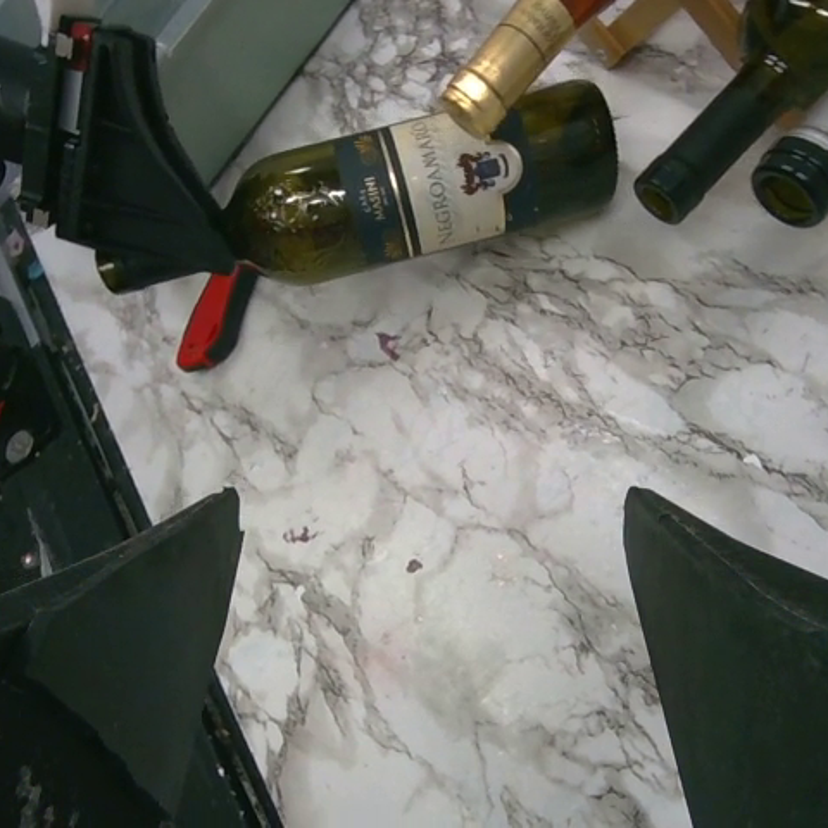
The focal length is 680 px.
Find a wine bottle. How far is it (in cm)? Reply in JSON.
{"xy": [325, 211], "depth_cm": 35.4}
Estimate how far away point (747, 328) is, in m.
0.356
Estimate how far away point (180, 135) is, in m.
0.525
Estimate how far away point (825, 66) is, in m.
0.291
